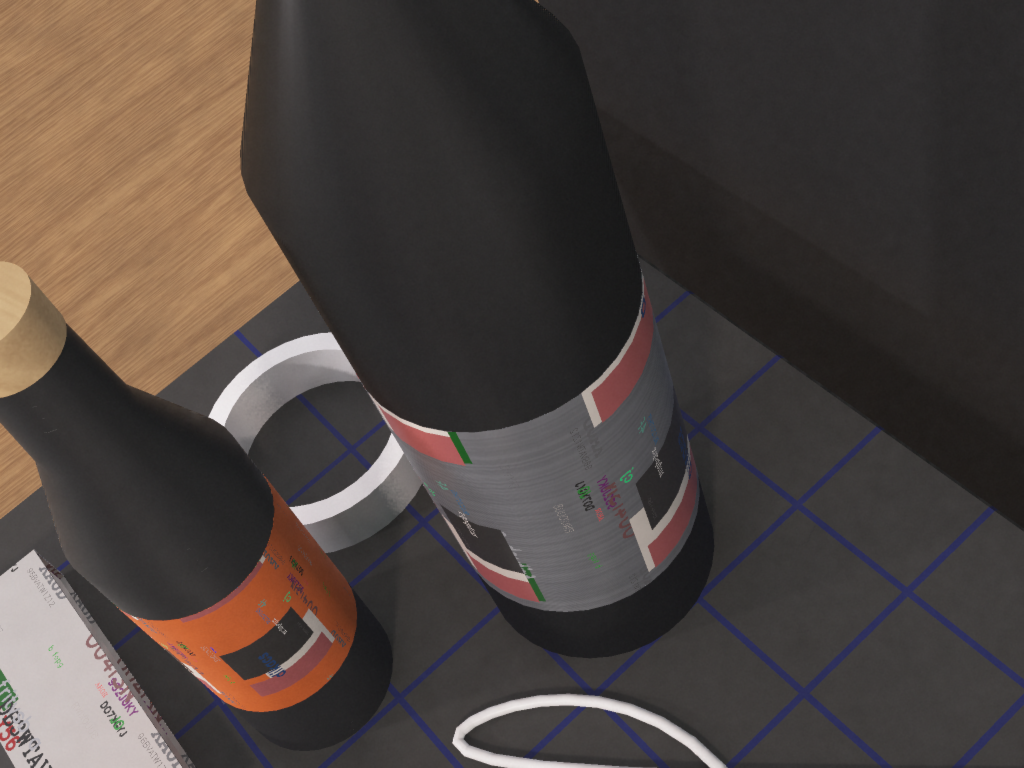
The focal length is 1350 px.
From the camera, how far is the point at (0,262)? Use m. Answer: 0.338 metres.
How far away from the viewer does the bottle near (188,535) sit? Use m. Answer: 0.383 metres.
What's nearer the camera in this picture, the point at (398,139) or the point at (319,535)? Answer: The point at (398,139).
Could you work out the distance between the point at (0,262) and the bottle near (188,535)? Use m. Answer: 0.093 metres.
What's the depth of the point at (498,299) in this frame? Use m. Answer: 0.323 metres.
